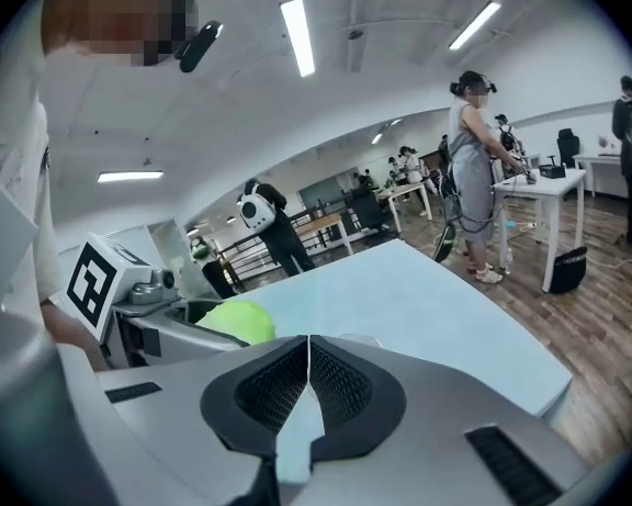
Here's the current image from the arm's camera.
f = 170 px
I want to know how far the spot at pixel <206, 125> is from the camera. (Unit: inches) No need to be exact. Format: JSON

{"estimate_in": 93}

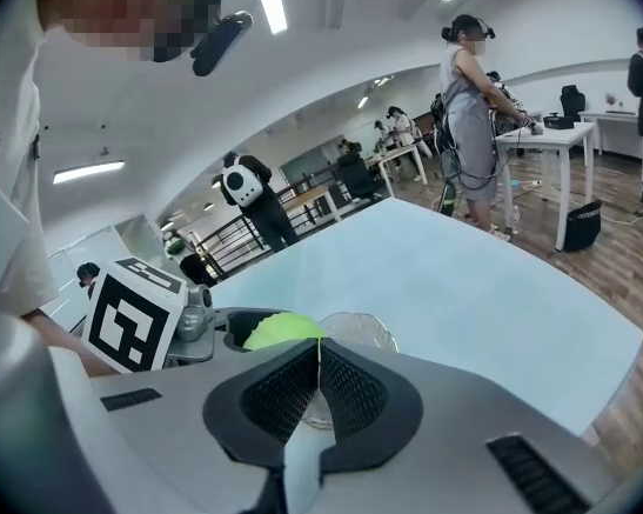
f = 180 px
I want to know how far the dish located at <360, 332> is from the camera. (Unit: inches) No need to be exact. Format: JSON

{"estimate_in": 9}

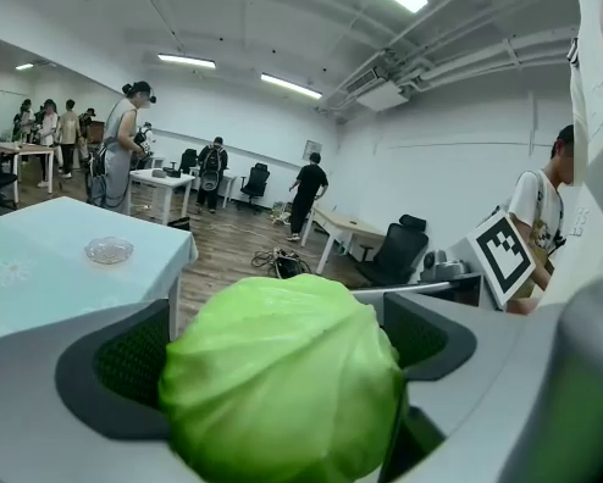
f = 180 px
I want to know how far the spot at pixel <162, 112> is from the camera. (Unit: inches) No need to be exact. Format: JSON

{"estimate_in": 122}

